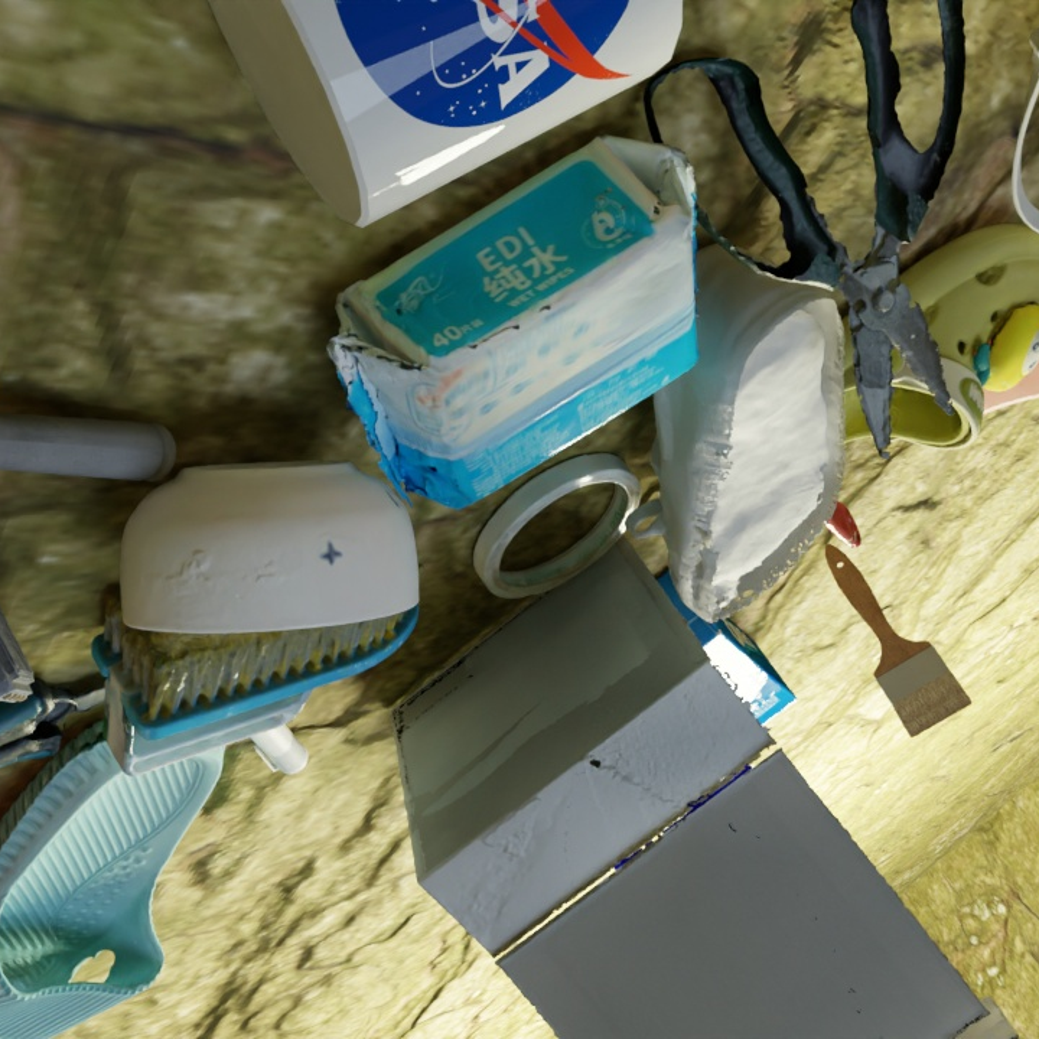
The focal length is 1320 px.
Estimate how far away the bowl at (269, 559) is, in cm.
46.9
